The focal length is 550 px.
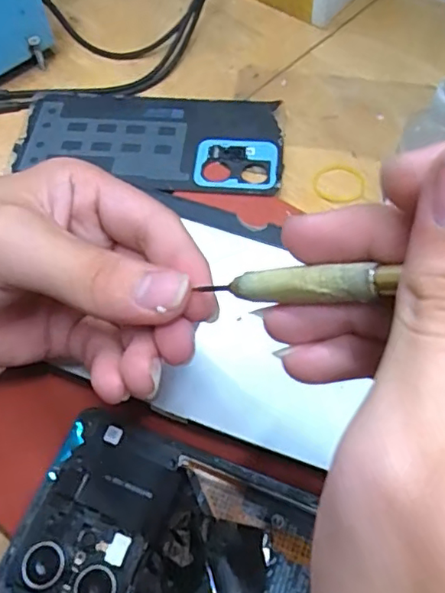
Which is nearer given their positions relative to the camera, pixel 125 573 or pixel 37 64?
pixel 125 573

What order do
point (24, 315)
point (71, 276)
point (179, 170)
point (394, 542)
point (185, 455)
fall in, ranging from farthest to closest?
1. point (179, 170)
2. point (185, 455)
3. point (24, 315)
4. point (71, 276)
5. point (394, 542)

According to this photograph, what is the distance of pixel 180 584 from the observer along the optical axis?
21.4 cm

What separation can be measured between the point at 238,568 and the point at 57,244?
0.135 m

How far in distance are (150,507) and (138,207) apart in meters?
0.118

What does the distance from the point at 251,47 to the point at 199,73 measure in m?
0.045

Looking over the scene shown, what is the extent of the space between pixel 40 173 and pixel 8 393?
0.345 ft

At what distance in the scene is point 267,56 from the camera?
1.179 feet

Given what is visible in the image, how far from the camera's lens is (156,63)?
1.198ft

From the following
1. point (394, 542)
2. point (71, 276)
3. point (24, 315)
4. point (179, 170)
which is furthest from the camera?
point (179, 170)

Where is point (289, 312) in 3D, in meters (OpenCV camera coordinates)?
(0.018, 0.004, 0.151)

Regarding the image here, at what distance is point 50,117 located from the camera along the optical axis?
0.338 meters

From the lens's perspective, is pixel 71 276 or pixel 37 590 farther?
pixel 37 590

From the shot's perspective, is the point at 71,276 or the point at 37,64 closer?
the point at 71,276

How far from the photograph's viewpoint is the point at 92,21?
389mm

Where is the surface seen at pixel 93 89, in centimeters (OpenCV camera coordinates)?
(-8.3, -13.4, 34.9)

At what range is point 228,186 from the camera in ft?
1.007

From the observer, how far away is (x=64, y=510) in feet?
0.758

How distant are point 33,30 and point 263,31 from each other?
15.2 centimetres

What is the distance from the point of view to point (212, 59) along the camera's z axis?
1.179 feet

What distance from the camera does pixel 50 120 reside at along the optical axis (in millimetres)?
337

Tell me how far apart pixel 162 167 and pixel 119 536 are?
7.39 inches

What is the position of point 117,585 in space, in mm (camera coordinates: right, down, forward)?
(-38, 105, 217)
